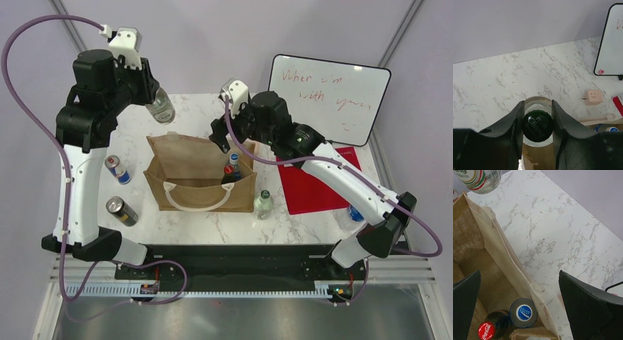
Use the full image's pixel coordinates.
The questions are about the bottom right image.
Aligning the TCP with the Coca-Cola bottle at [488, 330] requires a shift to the left.
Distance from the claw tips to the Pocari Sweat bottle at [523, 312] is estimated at 5.3 in.
